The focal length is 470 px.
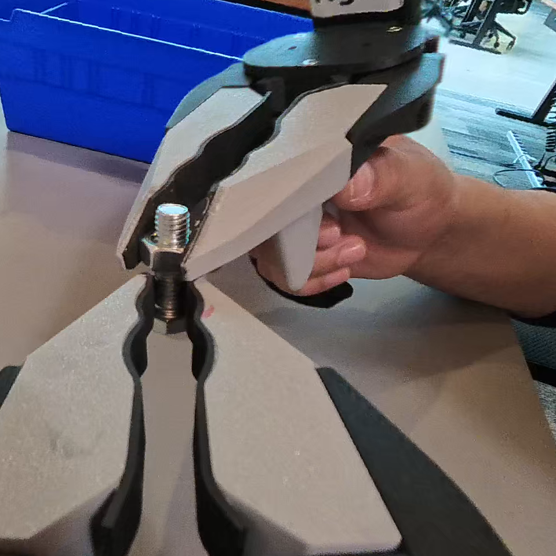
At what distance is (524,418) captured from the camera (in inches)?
11.64

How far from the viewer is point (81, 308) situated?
0.843 ft

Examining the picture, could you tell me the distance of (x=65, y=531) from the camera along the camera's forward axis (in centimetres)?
5.7

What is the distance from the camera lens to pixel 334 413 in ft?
0.285

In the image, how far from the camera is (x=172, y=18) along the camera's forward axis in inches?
20.76

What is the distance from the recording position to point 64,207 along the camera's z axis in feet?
1.090

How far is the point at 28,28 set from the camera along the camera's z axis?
0.344m

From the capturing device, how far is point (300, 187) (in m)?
0.142
